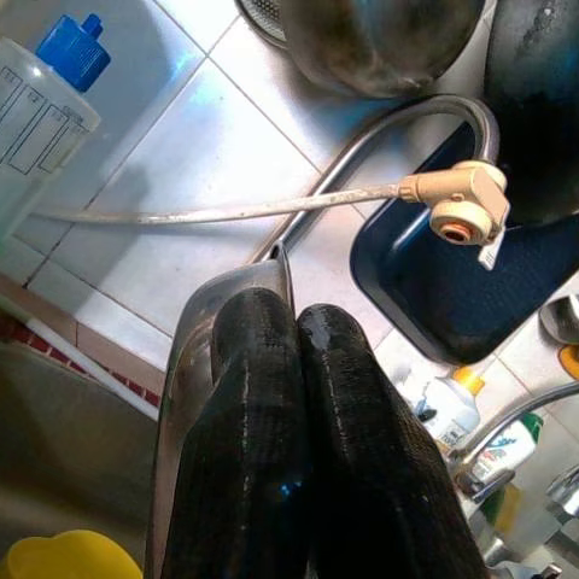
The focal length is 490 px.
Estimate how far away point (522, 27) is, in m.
0.363
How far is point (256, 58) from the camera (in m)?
0.438
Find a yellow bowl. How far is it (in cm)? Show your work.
Location: (75, 554)
Edge pixels: (6, 554), (128, 554)
Span in the image = 128 - 6 = 122 px
Actual span: about 9.7 cm
Distance from the camera = focal length * actual span / span in the image = 490 * 9.7 / 122 = 39.0 cm
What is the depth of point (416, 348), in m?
0.621
